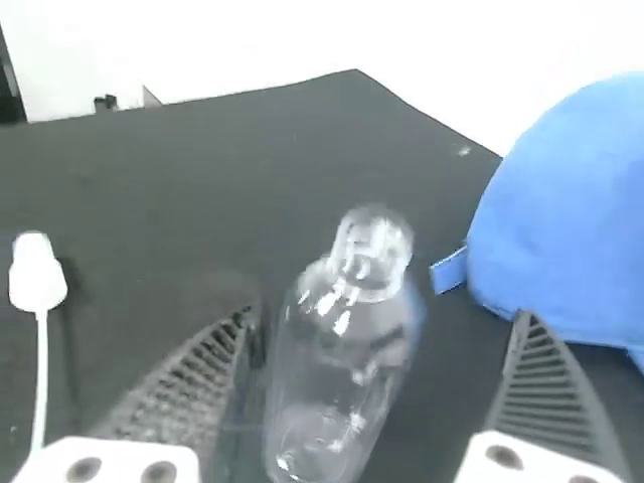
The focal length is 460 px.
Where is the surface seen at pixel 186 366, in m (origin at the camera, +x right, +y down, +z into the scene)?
(-0.027, 0.027, 0.095)

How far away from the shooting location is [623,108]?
0.656 feet

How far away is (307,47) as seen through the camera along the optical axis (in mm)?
573

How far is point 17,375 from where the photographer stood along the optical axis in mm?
189

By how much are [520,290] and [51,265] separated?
22.8 cm

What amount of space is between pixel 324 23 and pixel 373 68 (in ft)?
0.304

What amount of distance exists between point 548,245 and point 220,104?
267 millimetres

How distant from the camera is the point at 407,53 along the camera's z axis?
0.456 metres

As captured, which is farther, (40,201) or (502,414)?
(40,201)

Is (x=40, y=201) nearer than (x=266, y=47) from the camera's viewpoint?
Yes

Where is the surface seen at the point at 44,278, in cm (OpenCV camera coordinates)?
(-12.5, 1.9, 21.2)

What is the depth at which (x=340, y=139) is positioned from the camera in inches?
13.62

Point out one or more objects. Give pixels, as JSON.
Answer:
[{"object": "bare-necked bottle", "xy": [341, 352]}]

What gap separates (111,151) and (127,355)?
0.165m

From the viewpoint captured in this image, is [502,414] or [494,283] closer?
[502,414]

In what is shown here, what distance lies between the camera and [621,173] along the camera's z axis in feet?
0.625

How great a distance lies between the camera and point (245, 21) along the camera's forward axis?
664 mm

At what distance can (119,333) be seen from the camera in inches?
8.17
